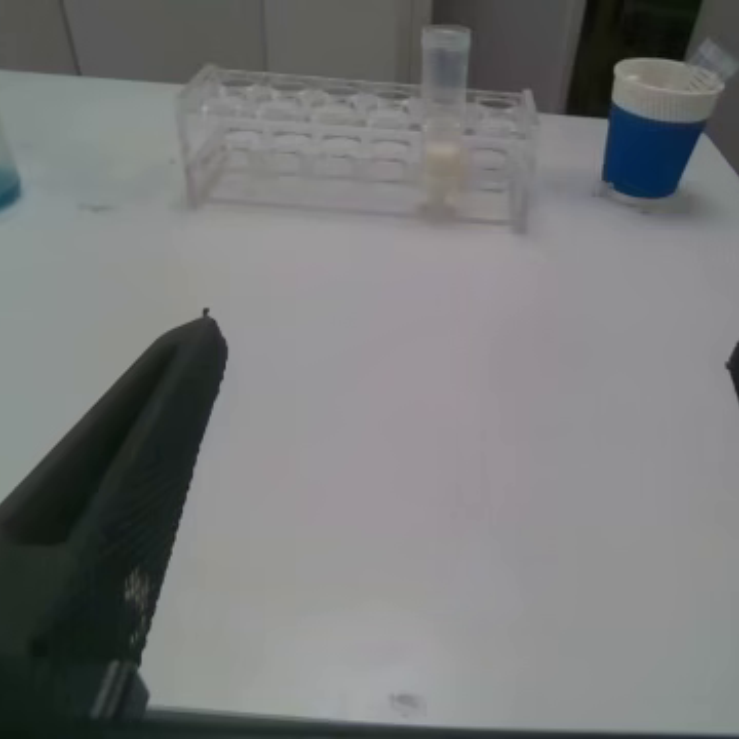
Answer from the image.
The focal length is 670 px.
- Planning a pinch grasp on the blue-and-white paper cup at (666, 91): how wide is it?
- about 0.063 m
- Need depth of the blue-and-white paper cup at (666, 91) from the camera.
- about 0.450 m
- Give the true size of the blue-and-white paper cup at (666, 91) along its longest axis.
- about 0.101 m
